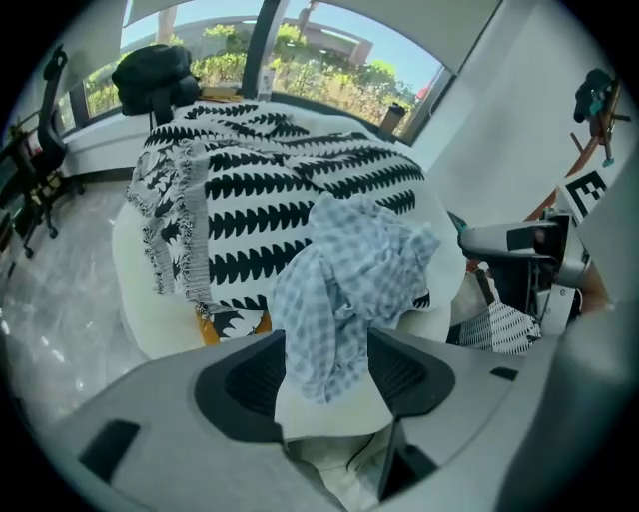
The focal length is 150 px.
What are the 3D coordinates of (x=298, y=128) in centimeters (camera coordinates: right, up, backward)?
(-6.4, 32.2, -31.2)

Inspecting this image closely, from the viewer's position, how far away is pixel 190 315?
19.5cm

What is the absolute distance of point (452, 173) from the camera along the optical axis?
0.576 meters

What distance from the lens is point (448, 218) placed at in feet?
1.155

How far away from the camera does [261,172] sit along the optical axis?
0.729 ft

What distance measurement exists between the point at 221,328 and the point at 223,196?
186 mm

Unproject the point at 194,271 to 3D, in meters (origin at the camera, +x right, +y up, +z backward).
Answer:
(-0.178, -0.022, -0.171)

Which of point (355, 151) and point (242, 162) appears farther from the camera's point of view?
point (355, 151)

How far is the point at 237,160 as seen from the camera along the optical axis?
0.217m

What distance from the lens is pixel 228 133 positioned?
231mm

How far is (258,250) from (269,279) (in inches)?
1.69

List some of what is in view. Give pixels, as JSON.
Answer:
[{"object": "hanging checked cloth", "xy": [339, 299]}]

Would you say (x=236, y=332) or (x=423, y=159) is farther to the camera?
(x=423, y=159)

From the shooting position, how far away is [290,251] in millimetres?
213

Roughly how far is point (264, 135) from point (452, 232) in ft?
1.766

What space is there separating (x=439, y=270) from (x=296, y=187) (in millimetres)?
371

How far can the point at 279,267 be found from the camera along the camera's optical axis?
0.670 ft
